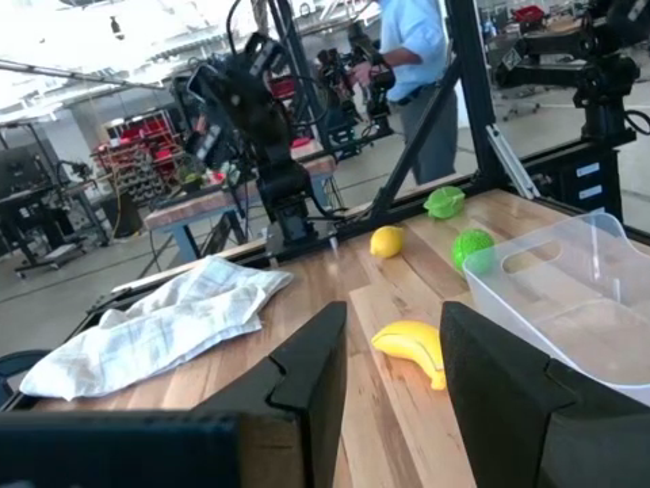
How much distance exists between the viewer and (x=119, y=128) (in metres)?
4.146

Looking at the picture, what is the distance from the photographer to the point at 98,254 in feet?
13.797

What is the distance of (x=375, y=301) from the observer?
0.513m

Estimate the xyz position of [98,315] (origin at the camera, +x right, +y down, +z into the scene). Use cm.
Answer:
(-34.6, 10.9, 69.9)

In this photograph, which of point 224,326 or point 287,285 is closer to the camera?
point 224,326

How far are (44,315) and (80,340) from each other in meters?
2.946

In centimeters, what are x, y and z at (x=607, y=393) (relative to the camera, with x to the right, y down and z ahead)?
(4.1, 2.2, 5.9)

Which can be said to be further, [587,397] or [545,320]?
[545,320]

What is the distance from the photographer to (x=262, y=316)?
0.574 meters

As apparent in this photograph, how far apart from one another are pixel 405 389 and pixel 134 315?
0.445 m

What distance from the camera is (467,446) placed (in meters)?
0.085

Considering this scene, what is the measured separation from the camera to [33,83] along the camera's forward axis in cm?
398.8

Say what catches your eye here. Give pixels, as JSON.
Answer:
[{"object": "person", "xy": [408, 68]}]

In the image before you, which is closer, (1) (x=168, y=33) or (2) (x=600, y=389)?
(2) (x=600, y=389)

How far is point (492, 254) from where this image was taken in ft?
1.518

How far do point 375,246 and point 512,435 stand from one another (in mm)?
561

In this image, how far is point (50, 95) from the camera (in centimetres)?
403.2

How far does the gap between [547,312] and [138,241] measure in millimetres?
4182
